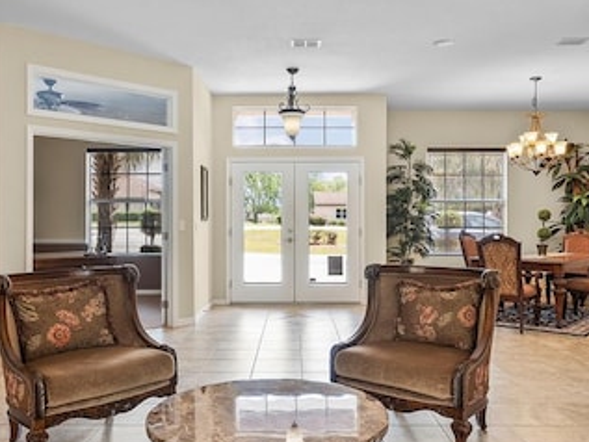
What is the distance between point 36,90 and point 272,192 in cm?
349

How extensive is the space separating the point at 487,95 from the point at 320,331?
412 centimetres

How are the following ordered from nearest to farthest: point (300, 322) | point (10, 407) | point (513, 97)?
point (10, 407), point (300, 322), point (513, 97)

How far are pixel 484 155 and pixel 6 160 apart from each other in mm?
6644

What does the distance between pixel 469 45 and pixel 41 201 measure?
22.3 ft

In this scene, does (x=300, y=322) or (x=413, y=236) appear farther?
(x=413, y=236)

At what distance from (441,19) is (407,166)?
3.62m

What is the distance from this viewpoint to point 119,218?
29.8 feet

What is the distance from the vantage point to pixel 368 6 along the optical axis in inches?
180

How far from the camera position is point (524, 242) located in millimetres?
8503

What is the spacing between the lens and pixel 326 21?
193 inches

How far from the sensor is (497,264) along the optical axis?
608 cm

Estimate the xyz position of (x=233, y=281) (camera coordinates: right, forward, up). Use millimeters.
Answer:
(-863, 7744, -859)

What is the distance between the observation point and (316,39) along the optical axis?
17.7 feet

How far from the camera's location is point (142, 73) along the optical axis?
5.89 m

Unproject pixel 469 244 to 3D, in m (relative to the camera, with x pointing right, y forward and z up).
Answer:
(2.18, 6.89, -0.30)

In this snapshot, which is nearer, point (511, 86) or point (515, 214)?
point (511, 86)

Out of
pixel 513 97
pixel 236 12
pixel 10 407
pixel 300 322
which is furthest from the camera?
pixel 513 97

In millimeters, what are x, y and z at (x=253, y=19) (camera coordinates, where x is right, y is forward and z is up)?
(-355, 4867, 1750)

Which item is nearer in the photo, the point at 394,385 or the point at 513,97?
the point at 394,385

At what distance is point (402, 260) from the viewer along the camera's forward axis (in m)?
7.93

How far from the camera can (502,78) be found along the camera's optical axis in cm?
677

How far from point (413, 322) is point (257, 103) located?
5.13 m
